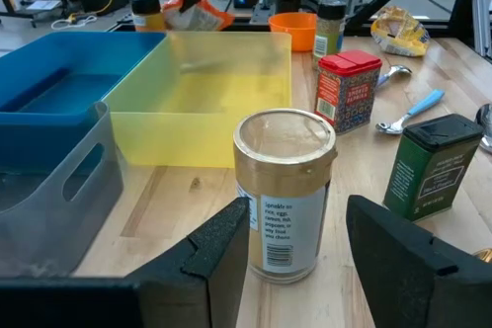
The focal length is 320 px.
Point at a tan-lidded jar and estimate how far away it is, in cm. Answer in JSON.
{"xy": [285, 151], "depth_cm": 17.3}
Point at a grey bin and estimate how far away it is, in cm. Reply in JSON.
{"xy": [43, 207], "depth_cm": 19.6}
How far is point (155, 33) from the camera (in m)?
0.481
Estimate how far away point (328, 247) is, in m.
0.256
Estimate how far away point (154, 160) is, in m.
0.329
